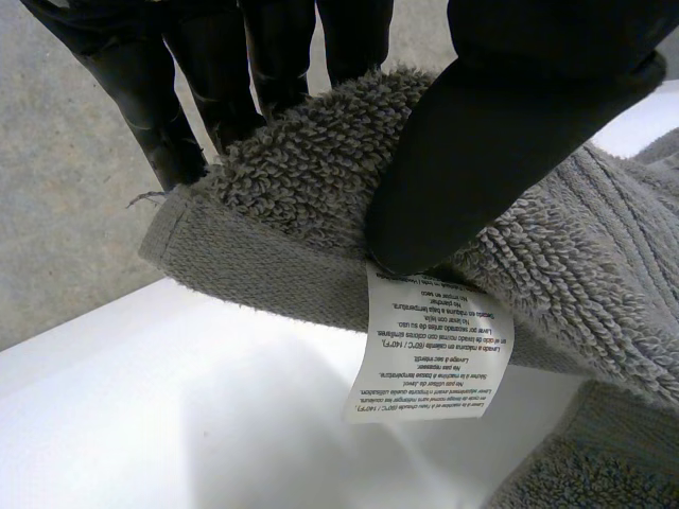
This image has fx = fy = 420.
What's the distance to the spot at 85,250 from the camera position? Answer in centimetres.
Approximately 54.5 cm.
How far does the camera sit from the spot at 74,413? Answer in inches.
Approximately 14.1 in.
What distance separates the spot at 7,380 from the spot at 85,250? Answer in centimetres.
Approximately 17.4 cm.
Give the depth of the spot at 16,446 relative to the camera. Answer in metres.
Approximately 0.336 m.
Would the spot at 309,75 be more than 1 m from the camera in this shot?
No.
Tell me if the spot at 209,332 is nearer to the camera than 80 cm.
Yes.
